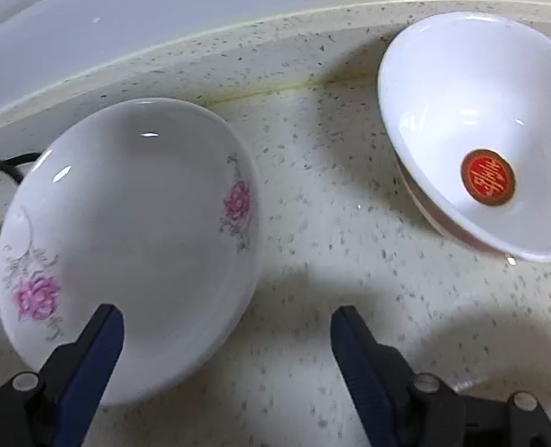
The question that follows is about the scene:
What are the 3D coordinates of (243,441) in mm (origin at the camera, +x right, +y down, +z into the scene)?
(-12, 104, 150)

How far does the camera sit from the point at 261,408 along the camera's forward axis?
0.155m

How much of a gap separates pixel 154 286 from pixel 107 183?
80mm

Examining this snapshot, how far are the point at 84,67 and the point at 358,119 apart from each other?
18.4 cm

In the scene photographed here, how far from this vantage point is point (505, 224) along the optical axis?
0.160m

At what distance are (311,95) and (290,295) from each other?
123 millimetres

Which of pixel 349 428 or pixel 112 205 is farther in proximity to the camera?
pixel 112 205

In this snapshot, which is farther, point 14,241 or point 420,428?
point 14,241

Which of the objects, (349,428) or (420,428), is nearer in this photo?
(420,428)

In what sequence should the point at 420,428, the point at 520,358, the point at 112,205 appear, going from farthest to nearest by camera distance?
the point at 112,205 > the point at 520,358 > the point at 420,428

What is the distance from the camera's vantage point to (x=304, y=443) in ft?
0.480

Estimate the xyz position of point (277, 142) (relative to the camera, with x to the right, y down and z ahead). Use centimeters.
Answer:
(0.2, -4.7, 20.9)

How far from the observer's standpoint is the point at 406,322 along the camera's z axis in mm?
161

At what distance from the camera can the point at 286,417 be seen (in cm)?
15.2

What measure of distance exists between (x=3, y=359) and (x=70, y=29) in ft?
0.745

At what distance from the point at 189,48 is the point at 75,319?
18.0 cm

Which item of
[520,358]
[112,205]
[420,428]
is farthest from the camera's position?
[112,205]

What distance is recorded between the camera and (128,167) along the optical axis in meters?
0.214

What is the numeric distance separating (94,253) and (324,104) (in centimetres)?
16.8

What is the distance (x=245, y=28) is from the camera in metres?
0.199

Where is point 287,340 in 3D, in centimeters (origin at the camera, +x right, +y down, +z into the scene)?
(0.7, 5.5, 16.7)

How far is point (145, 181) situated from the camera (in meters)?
0.211

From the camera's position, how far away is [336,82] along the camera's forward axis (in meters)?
0.218
